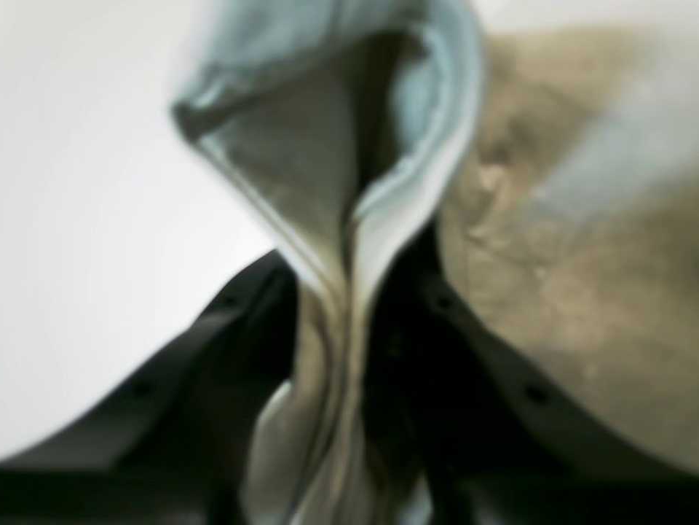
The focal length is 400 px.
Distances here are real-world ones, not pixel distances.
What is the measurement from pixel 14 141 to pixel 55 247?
6.7 centimetres

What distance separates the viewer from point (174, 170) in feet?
0.579

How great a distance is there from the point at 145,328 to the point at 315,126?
0.417 feet

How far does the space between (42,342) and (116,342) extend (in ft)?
0.155

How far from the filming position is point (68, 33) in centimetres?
20.2

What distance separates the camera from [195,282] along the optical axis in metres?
0.173

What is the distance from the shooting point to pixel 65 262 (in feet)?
0.639

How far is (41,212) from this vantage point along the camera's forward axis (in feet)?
0.655

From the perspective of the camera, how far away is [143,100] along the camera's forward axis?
18.4cm

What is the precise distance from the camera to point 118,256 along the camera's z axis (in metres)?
0.186

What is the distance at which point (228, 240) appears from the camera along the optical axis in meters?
0.168

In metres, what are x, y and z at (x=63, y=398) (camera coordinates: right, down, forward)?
(-0.143, 0.068, 0.192)

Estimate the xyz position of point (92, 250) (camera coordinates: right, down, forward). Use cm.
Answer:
(-12.7, -0.6, 19.1)

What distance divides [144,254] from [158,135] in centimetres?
5.5

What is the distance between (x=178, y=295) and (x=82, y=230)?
0.067 m

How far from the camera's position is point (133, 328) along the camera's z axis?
0.182 metres

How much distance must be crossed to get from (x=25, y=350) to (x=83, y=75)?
145 millimetres

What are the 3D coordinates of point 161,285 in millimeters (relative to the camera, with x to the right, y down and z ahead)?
(-86, 11, 179)
